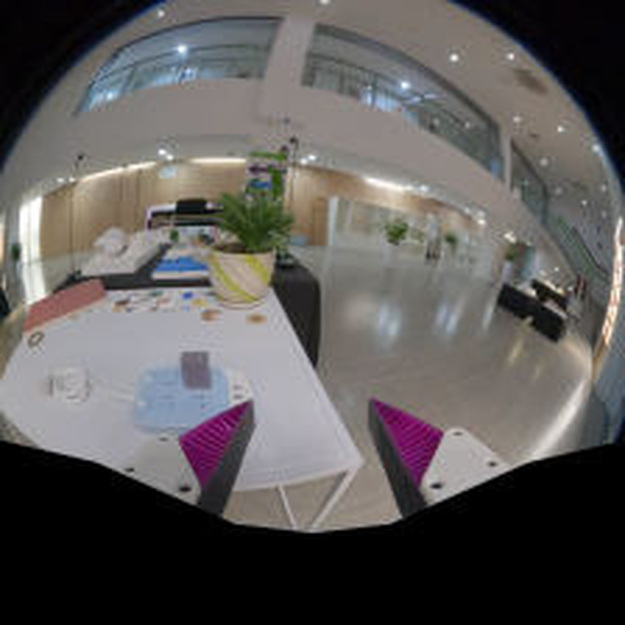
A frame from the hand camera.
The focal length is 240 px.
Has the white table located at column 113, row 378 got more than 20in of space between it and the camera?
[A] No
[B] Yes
A
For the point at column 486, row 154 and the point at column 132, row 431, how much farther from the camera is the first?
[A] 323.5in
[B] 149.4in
B
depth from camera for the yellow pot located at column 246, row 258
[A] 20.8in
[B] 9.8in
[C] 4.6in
A
